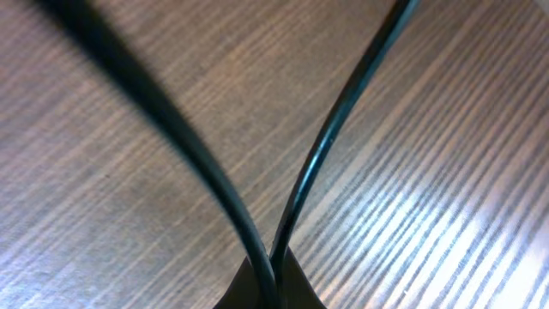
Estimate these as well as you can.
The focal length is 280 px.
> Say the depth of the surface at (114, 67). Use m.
0.111
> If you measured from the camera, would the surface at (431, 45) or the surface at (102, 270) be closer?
surface at (102, 270)
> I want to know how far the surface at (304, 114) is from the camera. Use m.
0.126
